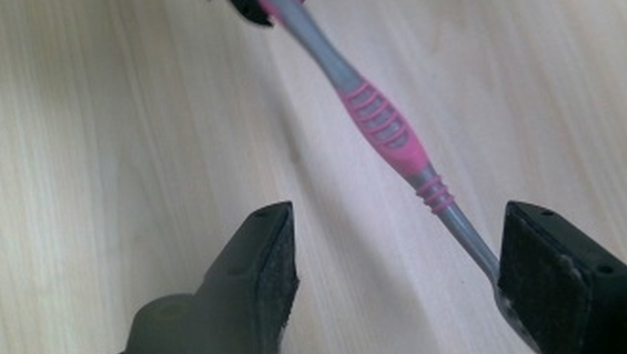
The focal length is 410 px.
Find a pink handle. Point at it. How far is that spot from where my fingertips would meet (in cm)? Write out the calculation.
Where the fingertips would meet: pixel (394, 238), depth ≈ 11.2 cm
Pink handle: pixel (380, 122), depth ≈ 11.9 cm
Ahead = object depth - fingertip depth = 11.9 - 11.2 = 0.7 cm
Right of the fingertips ≈ -0.3 cm
Down from the fingertips ≈ -3.3 cm
Total distance = √(ahead² + right² + down²) = √(0.7² + (-0.3)² + (-3.3)²) = 3.4 cm
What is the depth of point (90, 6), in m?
0.22
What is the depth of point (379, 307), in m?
0.19
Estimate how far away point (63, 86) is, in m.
0.21
